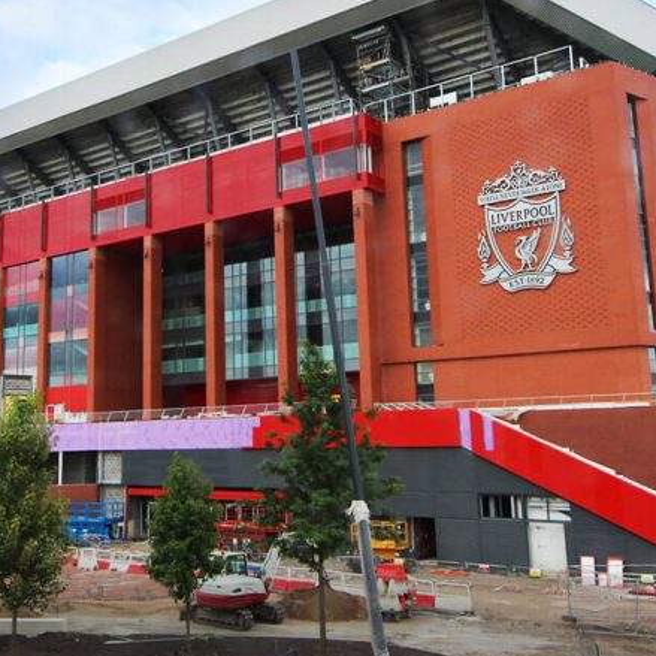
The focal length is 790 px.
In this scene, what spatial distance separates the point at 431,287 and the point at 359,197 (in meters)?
6.88

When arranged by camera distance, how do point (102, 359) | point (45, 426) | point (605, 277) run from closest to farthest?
point (45, 426)
point (605, 277)
point (102, 359)

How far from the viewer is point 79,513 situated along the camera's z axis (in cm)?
4894

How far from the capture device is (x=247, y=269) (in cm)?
6142

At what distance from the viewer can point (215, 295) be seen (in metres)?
53.8

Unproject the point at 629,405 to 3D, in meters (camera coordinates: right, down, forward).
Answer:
(12.91, 3.33, 34.90)

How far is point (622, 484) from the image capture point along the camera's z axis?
31306 millimetres

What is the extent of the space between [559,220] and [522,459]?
13996mm

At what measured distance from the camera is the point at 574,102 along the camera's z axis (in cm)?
4210

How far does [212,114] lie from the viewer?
199 feet

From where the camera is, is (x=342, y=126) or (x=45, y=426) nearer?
(x=45, y=426)

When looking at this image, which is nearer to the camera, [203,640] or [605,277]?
[203,640]

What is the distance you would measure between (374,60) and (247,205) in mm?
12445

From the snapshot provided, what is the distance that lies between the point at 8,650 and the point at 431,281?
31458mm

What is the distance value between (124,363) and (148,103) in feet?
66.8

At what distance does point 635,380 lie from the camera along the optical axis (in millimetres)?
39360

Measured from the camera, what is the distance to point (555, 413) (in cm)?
3574

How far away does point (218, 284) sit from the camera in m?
54.1

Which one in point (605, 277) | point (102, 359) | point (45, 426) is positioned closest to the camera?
point (45, 426)

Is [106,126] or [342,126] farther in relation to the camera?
[106,126]

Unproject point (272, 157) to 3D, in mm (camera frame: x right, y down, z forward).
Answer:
(-3613, -11069, 51331)

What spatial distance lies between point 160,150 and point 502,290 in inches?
1355

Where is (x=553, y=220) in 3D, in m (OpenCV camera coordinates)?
(11.62, -5.57, 41.84)
